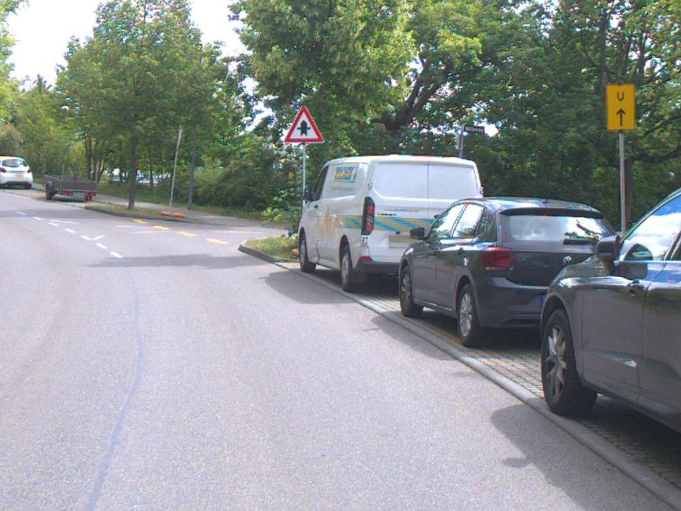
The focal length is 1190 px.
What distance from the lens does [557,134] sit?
144ft

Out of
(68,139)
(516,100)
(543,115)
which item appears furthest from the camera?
(68,139)

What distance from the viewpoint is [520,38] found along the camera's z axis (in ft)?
134

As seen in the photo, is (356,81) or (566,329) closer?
(566,329)

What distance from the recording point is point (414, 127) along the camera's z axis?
46006 mm

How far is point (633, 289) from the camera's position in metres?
7.12

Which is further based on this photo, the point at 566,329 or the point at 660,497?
the point at 566,329

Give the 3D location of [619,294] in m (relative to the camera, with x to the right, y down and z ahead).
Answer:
(1.71, 0.22, 7.35)

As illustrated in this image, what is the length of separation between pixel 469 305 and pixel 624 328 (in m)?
4.79

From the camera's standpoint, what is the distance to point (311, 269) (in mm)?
20757

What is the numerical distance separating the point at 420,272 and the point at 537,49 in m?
27.0

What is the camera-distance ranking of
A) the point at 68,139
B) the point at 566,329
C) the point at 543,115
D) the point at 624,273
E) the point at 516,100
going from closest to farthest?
the point at 624,273
the point at 566,329
the point at 543,115
the point at 516,100
the point at 68,139

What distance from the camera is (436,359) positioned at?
11209 mm

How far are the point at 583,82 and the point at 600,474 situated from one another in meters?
40.2

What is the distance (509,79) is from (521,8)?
109 inches

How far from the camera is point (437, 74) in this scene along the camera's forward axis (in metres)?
42.0

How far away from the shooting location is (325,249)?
754 inches

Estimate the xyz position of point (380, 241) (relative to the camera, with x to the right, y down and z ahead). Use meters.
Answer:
(0.57, -0.20, 16.77)

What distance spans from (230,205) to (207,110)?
4.17 m

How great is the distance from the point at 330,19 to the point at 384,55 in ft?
5.13

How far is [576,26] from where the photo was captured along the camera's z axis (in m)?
42.6

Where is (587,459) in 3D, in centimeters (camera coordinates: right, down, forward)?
(147, 115, 719)

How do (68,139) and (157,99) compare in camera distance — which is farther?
(68,139)
